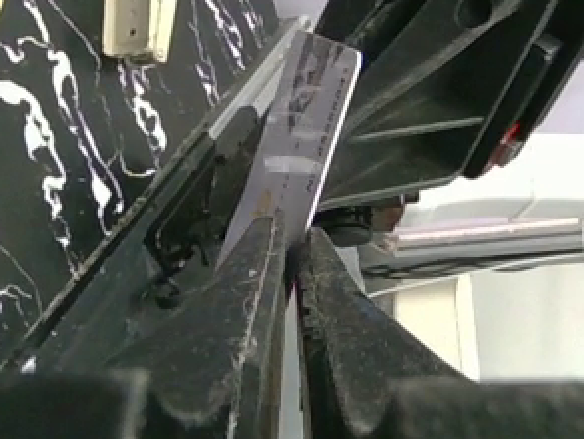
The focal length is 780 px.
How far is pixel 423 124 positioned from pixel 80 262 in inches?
11.06

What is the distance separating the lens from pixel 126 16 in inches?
19.14

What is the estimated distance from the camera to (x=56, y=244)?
0.428 metres

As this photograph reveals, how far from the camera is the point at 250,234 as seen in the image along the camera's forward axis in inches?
5.21

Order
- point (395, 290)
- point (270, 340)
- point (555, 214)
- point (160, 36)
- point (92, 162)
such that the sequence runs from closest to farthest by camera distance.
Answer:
point (270, 340) < point (92, 162) < point (160, 36) < point (555, 214) < point (395, 290)

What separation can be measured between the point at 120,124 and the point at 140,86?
0.038 m

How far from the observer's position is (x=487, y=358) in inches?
36.59

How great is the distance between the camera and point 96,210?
46.2 centimetres

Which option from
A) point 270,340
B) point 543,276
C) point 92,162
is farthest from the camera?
point 543,276

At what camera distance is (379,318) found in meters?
0.097

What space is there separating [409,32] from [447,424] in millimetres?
171

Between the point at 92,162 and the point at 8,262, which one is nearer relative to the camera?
the point at 8,262

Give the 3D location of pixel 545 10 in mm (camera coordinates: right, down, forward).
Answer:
(66, -54, 199)

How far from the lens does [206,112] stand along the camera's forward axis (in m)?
0.597

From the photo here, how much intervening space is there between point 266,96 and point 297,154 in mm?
579

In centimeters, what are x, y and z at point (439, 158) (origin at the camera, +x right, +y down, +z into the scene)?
(4.4, -1.9, 23.5)

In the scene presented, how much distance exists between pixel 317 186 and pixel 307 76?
0.020m

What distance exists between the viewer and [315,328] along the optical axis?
0.094m

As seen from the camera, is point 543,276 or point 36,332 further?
point 543,276

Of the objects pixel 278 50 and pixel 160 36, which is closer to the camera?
pixel 160 36

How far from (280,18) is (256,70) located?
0.093 m

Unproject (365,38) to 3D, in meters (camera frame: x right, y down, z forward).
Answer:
(0.019, -0.047, 0.199)

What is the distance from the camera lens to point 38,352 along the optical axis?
0.413 m
